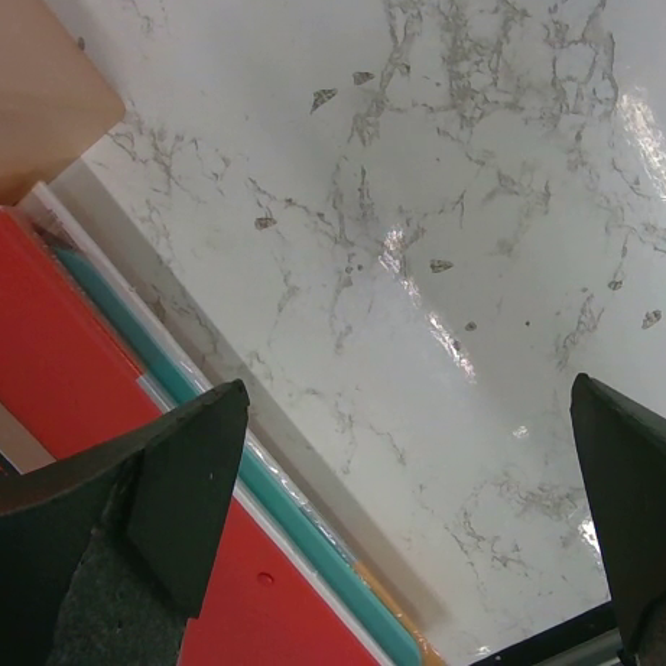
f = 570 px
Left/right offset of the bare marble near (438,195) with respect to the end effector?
right by 14 mm
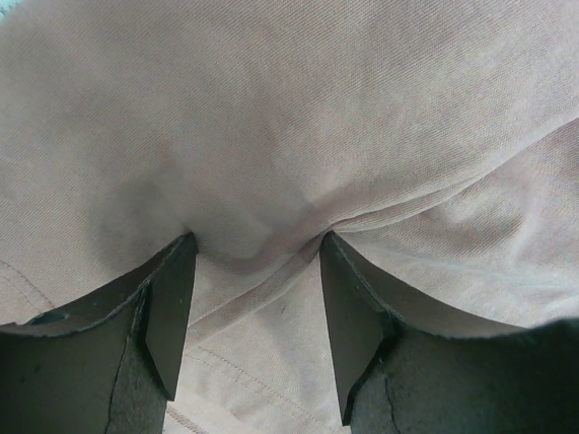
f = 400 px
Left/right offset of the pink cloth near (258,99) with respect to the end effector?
right by 1 mm
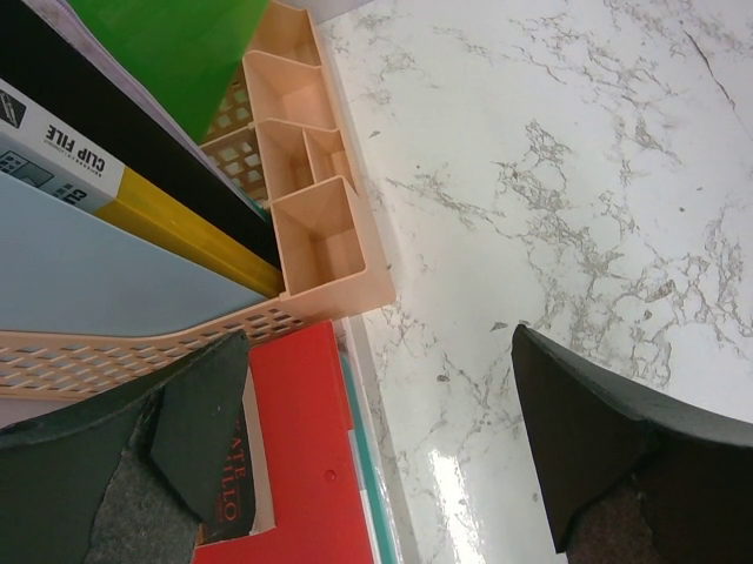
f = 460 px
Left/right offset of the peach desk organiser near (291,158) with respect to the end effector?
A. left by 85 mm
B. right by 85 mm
A.
